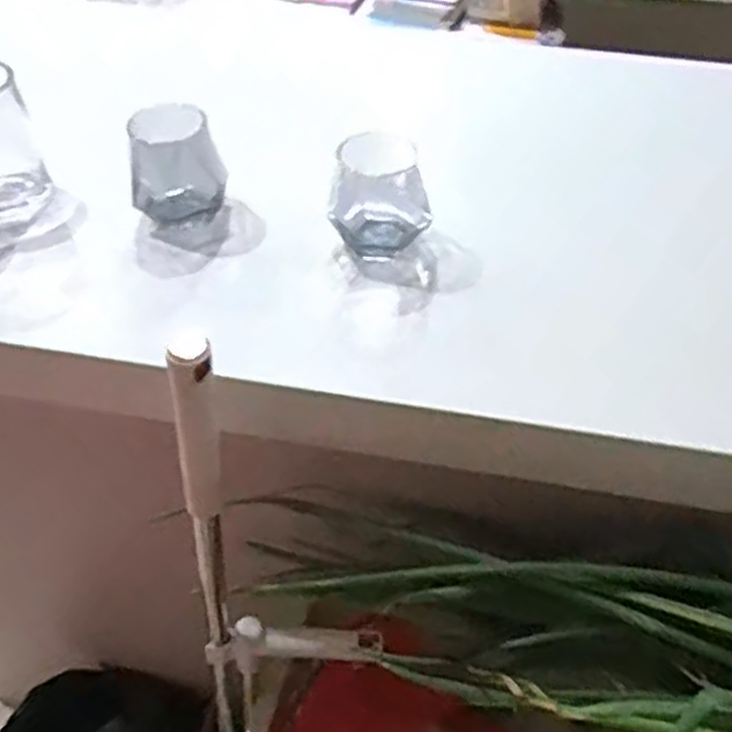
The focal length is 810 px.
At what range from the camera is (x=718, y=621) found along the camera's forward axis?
613 millimetres

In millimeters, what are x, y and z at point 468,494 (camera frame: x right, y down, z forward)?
(96, 118, 758)

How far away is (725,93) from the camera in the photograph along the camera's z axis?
3.247ft

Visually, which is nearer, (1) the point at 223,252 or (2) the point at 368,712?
(1) the point at 223,252

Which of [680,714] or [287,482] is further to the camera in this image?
[287,482]

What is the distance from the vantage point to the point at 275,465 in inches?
28.26

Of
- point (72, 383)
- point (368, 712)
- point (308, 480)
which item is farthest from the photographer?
point (368, 712)

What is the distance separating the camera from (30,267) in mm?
730

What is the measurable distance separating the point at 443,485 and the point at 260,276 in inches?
9.92

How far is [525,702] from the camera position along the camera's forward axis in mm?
617

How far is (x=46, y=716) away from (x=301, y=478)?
0.765 meters

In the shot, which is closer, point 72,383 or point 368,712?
point 72,383

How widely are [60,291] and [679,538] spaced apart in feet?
1.915

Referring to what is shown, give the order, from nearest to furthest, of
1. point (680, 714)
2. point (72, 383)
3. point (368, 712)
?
point (680, 714) < point (72, 383) < point (368, 712)

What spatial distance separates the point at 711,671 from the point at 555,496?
0.188m

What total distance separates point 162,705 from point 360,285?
86.0cm

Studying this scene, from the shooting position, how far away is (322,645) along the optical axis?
2.504ft

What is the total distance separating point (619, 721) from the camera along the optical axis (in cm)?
59.8

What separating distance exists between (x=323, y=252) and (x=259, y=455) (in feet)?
0.612

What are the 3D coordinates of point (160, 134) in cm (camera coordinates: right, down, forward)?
(-17.8, -20.0, 70.5)

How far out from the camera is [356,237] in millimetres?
704

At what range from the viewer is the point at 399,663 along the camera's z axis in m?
0.717

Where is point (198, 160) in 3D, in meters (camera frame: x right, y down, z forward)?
(-0.151, -0.186, 0.736)
